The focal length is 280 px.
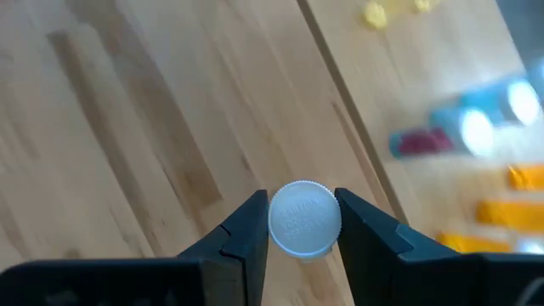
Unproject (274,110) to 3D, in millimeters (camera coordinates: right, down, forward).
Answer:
(-5, -52, 340)

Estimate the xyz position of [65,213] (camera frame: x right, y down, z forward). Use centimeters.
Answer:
(-20.5, 5.9, 26.2)

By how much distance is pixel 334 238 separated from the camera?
9.2 centimetres

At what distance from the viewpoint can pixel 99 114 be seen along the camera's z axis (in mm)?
281

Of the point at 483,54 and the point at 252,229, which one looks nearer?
the point at 252,229

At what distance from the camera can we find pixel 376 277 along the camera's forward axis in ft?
0.22

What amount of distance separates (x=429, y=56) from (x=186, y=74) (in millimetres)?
246

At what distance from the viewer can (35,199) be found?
0.26 meters

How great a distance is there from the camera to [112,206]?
0.28 metres

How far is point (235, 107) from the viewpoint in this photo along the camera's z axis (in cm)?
32.5

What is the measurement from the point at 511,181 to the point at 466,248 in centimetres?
9.7

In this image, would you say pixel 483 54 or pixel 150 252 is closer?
pixel 483 54

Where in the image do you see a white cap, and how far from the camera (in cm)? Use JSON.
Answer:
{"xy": [304, 218], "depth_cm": 9.4}

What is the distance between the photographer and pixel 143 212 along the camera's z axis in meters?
0.28

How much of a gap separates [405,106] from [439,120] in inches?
1.35

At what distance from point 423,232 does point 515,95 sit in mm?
111

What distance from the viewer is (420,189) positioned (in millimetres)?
213

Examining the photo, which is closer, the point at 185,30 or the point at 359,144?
the point at 185,30
